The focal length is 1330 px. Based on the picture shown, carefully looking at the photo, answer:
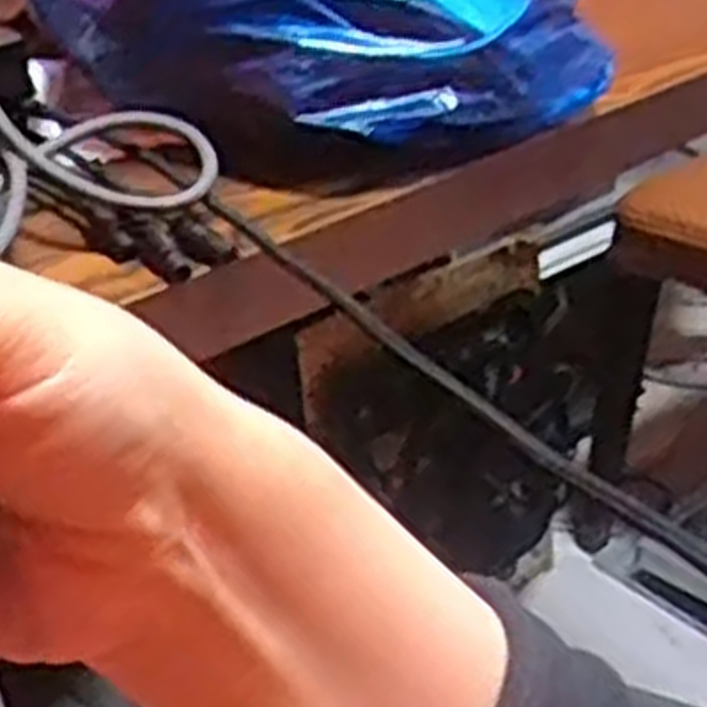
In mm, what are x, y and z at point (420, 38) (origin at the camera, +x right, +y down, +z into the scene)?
(28, -136, 578)

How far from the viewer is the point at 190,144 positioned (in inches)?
21.67

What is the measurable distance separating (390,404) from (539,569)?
1.275ft

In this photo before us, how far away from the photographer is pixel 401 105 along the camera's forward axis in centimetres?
57.7

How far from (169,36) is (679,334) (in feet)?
4.37

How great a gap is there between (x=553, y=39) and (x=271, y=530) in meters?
0.45

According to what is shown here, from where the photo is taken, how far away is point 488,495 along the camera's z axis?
1.29 m

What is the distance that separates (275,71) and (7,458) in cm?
40.9

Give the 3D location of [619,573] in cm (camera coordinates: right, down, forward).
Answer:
(28.4, 23.8, 149.0)

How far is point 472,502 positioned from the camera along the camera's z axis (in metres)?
1.29

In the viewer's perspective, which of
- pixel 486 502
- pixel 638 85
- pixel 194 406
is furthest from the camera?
pixel 486 502

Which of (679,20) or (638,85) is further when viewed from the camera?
(679,20)

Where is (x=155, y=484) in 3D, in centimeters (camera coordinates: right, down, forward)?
(-3.0, 2.0, 20.3)

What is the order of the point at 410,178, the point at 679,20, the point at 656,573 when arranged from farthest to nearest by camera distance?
the point at 656,573, the point at 679,20, the point at 410,178

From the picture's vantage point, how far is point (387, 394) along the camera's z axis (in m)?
1.21

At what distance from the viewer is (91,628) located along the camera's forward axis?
0.21 meters

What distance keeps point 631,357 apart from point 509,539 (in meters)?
0.28

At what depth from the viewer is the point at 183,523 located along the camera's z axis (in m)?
0.21

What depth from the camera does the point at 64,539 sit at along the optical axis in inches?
7.93

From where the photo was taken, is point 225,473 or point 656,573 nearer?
point 225,473

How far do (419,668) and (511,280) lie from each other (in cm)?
111.0

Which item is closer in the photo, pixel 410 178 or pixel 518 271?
pixel 410 178

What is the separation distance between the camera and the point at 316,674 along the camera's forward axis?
0.773 ft
